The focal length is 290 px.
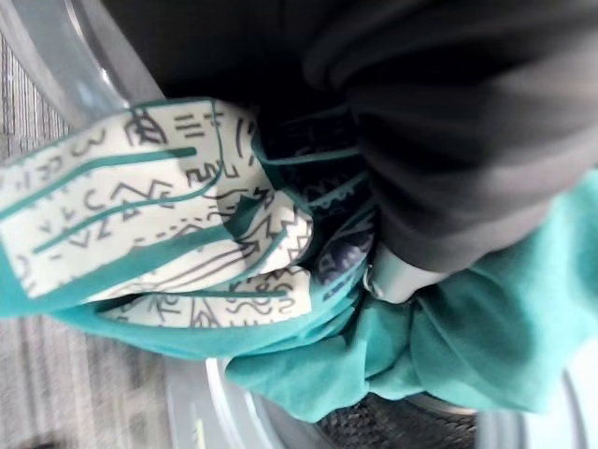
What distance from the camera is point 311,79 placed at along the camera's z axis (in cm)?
6.6

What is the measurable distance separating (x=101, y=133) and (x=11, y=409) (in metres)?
0.53

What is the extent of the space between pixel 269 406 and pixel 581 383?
1.071 feet

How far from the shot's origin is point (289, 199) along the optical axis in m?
0.07

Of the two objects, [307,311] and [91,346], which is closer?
[307,311]

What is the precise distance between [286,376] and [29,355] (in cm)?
48.7

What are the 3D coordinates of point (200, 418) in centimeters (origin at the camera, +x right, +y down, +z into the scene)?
(-17.1, 28.6, 47.3)

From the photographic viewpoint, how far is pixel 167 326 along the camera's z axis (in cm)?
7.4

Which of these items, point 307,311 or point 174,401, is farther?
point 174,401

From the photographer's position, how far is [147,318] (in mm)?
74

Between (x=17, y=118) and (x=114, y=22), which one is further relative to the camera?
(x=17, y=118)

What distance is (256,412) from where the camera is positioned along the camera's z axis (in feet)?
1.29

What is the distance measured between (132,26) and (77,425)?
589 mm

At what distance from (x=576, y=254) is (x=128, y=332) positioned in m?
0.12

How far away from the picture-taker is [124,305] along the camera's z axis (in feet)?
0.25

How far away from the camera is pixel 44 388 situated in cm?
41.0

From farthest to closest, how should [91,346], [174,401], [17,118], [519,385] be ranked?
1. [174,401]
2. [91,346]
3. [17,118]
4. [519,385]

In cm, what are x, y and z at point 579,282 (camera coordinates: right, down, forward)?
(8.1, 1.2, 8.6)

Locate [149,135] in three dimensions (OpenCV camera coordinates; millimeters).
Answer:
(-35, -24, 66)

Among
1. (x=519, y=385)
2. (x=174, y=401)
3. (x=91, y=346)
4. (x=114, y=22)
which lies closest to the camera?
(x=114, y=22)

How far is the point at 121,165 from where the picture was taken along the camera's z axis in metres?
0.07

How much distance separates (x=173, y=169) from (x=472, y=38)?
0.212 feet

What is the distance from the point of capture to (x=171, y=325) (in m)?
0.07
